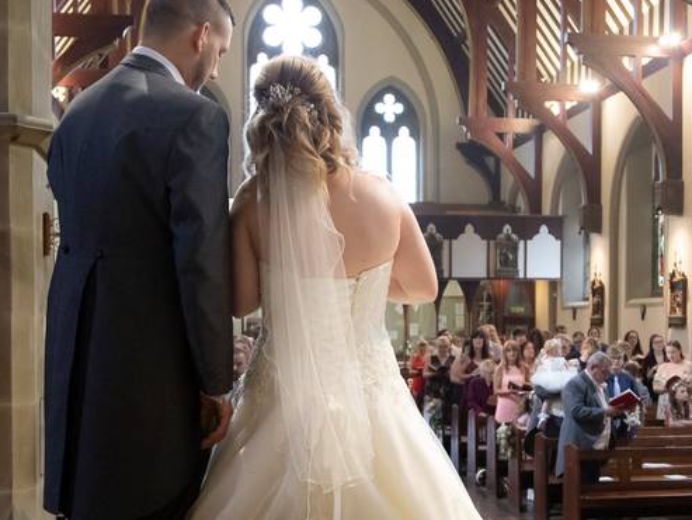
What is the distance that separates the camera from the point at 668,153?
14.3 m

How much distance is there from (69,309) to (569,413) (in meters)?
5.68

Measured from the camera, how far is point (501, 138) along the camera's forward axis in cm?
2083

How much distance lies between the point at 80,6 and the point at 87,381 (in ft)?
51.7

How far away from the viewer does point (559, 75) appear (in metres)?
18.3

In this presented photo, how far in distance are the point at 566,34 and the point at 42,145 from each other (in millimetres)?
9452

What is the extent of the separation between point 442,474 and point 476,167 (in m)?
20.3

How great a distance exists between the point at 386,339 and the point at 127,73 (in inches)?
32.1

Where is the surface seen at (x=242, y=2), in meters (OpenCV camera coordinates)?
(-1.92, -4.75, 21.58)

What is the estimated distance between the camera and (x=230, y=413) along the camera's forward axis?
247cm

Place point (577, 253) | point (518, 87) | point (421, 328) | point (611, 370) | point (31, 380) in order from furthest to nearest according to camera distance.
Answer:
point (421, 328)
point (577, 253)
point (518, 87)
point (611, 370)
point (31, 380)

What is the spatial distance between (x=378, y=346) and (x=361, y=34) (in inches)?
789

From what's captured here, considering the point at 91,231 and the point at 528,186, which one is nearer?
the point at 91,231

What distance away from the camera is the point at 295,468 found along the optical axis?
7.62 ft

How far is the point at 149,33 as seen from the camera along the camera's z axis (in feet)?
8.50

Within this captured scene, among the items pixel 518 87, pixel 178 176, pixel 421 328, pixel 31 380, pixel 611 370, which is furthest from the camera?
pixel 421 328

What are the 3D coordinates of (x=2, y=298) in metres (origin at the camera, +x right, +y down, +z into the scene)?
(-1.24, 0.14, 4.14)

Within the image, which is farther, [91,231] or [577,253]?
[577,253]

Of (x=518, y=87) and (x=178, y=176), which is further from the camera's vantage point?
(x=518, y=87)

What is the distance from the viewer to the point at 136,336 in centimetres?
237

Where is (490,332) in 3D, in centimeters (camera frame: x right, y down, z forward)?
(151, 76, 1211)

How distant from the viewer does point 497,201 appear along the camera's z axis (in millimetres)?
22205

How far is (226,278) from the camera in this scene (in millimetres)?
2362
